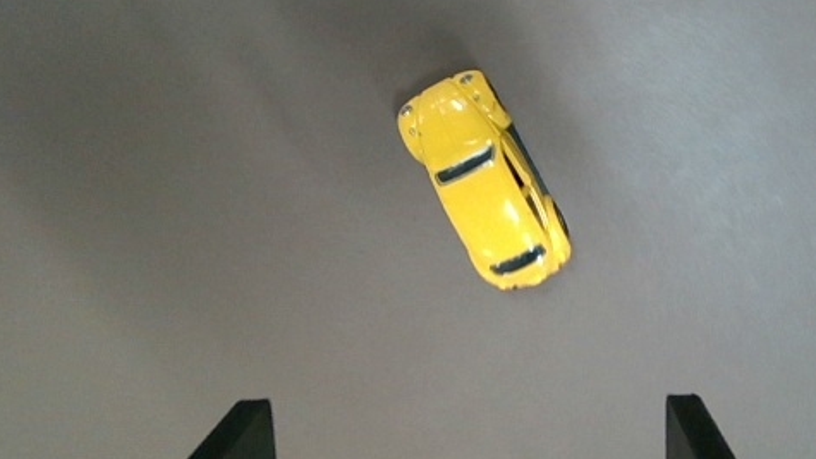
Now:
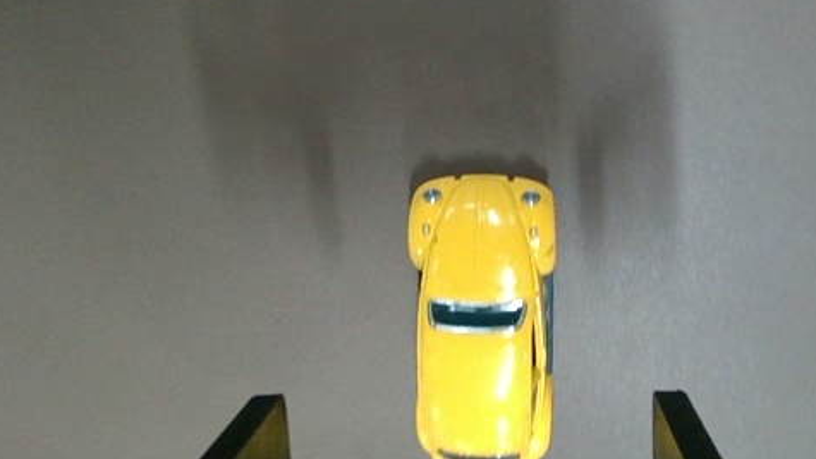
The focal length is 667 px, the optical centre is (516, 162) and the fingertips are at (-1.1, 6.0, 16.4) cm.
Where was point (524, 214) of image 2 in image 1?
[467, 91]
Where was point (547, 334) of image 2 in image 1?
[528, 165]
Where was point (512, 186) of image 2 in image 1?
[454, 80]
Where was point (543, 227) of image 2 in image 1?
[483, 92]
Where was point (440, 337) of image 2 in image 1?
[450, 189]
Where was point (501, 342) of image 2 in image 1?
[488, 173]
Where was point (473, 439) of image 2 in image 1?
[504, 244]
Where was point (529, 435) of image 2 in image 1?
[544, 227]
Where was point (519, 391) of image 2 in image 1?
[516, 198]
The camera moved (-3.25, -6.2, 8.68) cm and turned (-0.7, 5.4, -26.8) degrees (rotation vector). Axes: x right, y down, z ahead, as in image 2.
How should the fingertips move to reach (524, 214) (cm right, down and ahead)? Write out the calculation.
Same point in image 1: (467, 91)
Lens distortion: small
Corrected for the turn = (467, 91) rotated by (0.7, -5.4, 26.8) degrees = (445, 53)
Disparity in y = 53 - 214 = -161 px
Pixels from centre = 53 - 162 = -109 px
Depth = (focal length * move down - pixels from centre * move ahead) / disparity = (667 * (-6.2) - (-109) * 8.68) / (-161) = (-4135.4 - (-946.12)) / (-161) = -3189.28 / (-161) = 19.8 cm
Right of the camera = (x - centre x) * depth / focal length = (524 - 516) * 19.8 / 667 = 0.2 cm
Down from the camera = (y - centre y) * depth / focal length = (214 - 162) * 19.8 / 667 = 1.5 cm
From the fingertips = (right, down, depth) - fingertips = (0.2, 1.5, 19.8) - (-1.1, 6.0, 16.4) = (1.3, -4.5, 3.4) cm
Would the fingertips close on that exact spot? no
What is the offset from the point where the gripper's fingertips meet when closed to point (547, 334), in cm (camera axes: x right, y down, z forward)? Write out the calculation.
Same point in image 1: (528, 165)
Lens distortion: small
Corrected for the turn = (528, 165) rotated by (0.7, -5.4, 26.8) degrees = (467, 148)
Disparity in y = 148 - 334 = -186 px
Pixels from centre = 148 - 162 = -14 px
Depth = (focal length * move down - pixels from centre * move ahead) / disparity = (667 * (-6.2) - (-14) * 8.68) / (-186) = (-4135.4 - (-121.52)) / (-186) = -4013.88 / (-186) = 21.6 cm
Right of the camera = (x - centre x) * depth / focal length = (547 - 516) * 21.6 / 667 = 1.0 cm
Down from the camera = (y - centre y) * depth / focal length = (334 - 162) * 21.6 / 667 = 5.6 cm
From the fingertips = (right, down, depth) - fingertips = (1.0, 5.6, 21.6) - (-1.1, 6.0, 16.4) = (2.1, -0.4, 5.2) cm
Would the fingertips close on that exact spot? no
